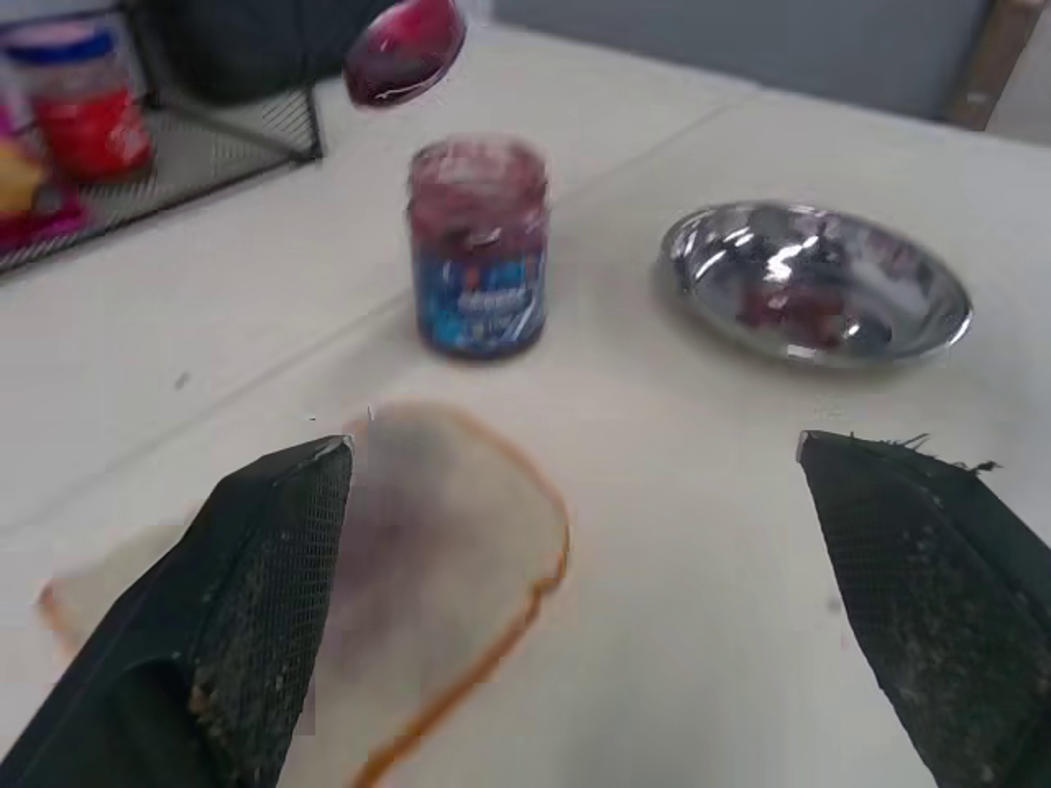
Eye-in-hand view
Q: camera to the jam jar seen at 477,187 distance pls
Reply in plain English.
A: About 9.6 inches.
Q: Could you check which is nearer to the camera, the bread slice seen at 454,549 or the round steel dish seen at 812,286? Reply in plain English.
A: The bread slice, it seems.
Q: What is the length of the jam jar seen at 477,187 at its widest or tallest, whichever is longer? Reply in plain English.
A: Roughly 3.5 inches.
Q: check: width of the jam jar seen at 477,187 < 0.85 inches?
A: No.
